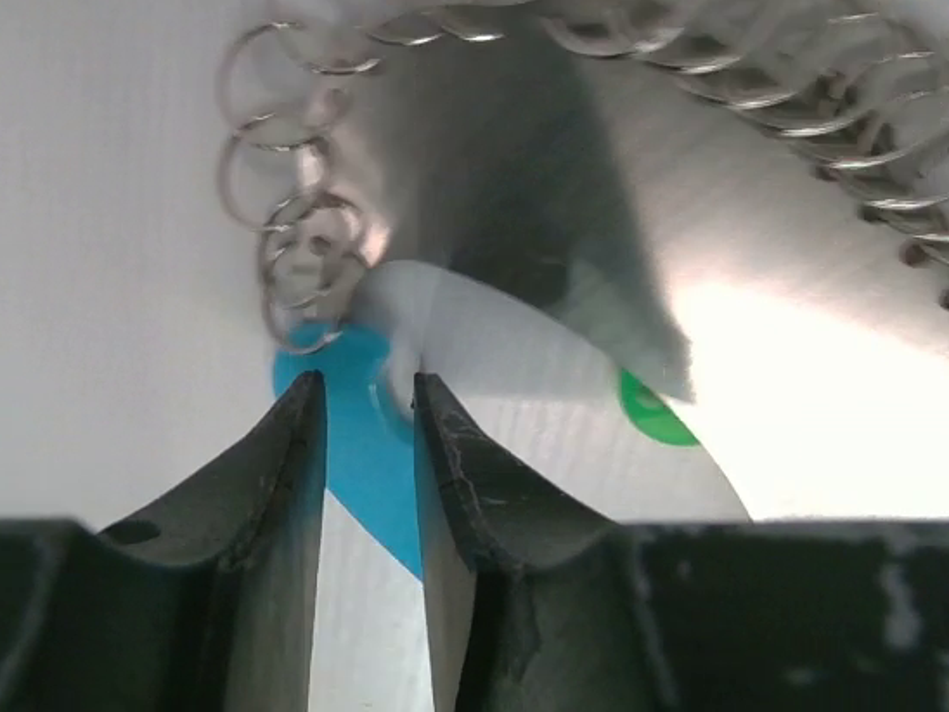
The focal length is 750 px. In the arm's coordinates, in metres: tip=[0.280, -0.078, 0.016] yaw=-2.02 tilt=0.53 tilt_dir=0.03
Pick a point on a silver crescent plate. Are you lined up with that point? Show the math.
Silver crescent plate: pixel (537, 174)
Going straight down, the gripper lands at: (373, 378)
Error right in the image: about 0.030 m
Error up in the image: about 0.046 m
Image right, in the arm's axes = (cos(yaw), sin(yaw)) = (cos(-2.02), sin(-2.02)) = (-0.434, -0.901)
Image up, in the arm's axes = (-sin(yaw), cos(yaw)) = (0.901, -0.434)
Move = error right * image right + error up * image up = 0.030 * (-0.434, -0.901) + 0.046 * (0.901, -0.434) = (0.028, -0.047) m
Goal = tip + move = (0.280, -0.078) + (0.028, -0.047) = (0.308, -0.125) m
Distance to move = sqrt(0.028^2 + (-0.047)^2) = 0.055 m
Lined up (within 0.02 m)? 0.055 >= 0.02, so no
